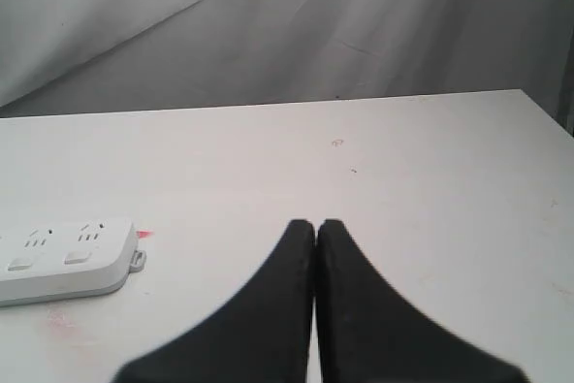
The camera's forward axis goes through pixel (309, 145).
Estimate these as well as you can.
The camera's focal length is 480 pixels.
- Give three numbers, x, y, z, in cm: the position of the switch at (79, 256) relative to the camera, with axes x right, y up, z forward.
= (-17.9, -8.8, 37.5)
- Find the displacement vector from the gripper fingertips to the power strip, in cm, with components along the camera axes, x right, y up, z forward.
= (-19.6, -5.7, 25.1)
